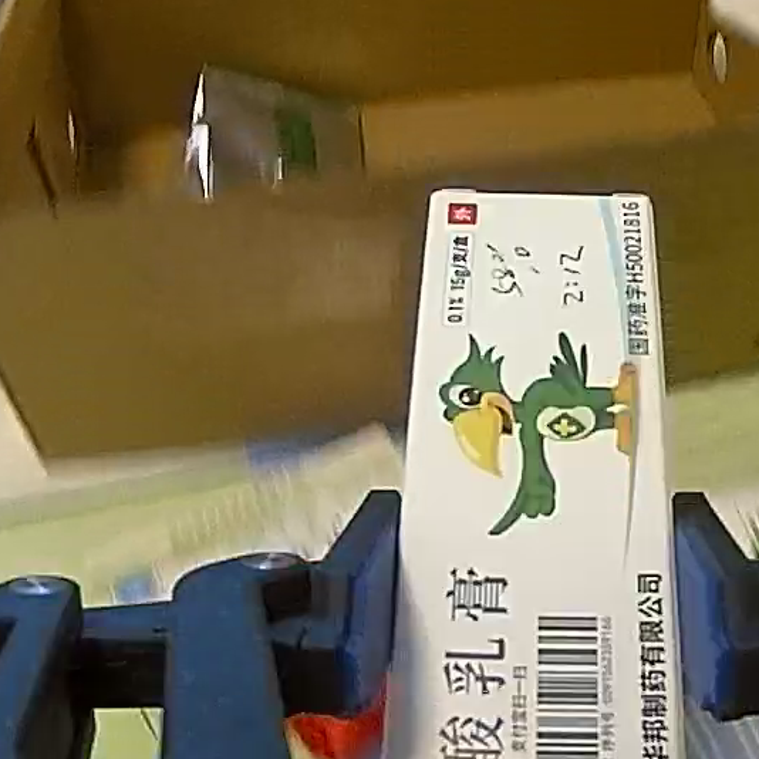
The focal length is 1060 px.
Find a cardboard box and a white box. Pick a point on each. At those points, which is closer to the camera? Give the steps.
Cardboard box: pixel (131, 319), depth ≈ 33.2 cm
White box: pixel (533, 684), depth ≈ 12.8 cm
Comparison: 12.8 < 33.2
Closer to the camera: white box
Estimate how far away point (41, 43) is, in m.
0.412
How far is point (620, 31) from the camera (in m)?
0.553
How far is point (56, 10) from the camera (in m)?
0.434
